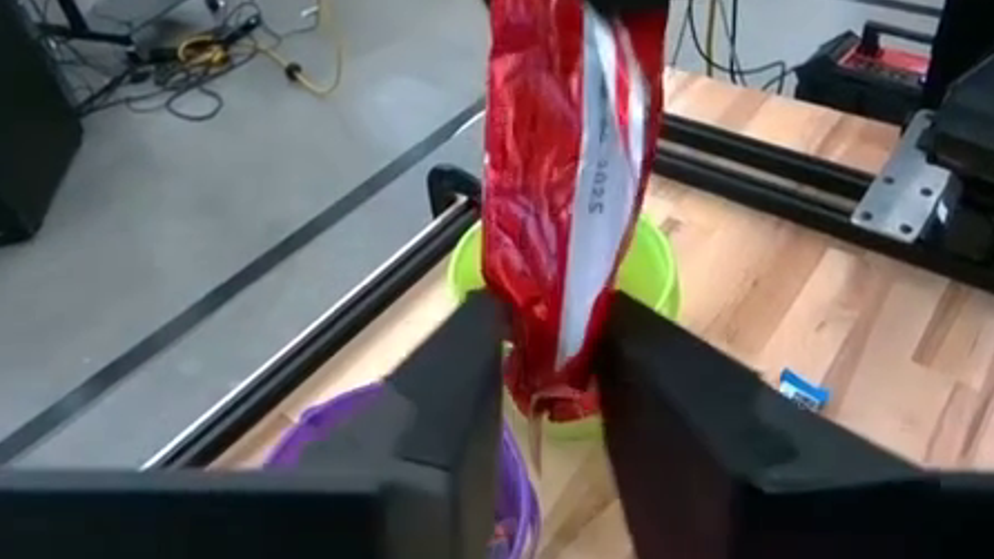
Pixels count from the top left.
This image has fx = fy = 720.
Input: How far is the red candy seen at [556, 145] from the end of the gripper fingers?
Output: Approx. 2.9 centimetres
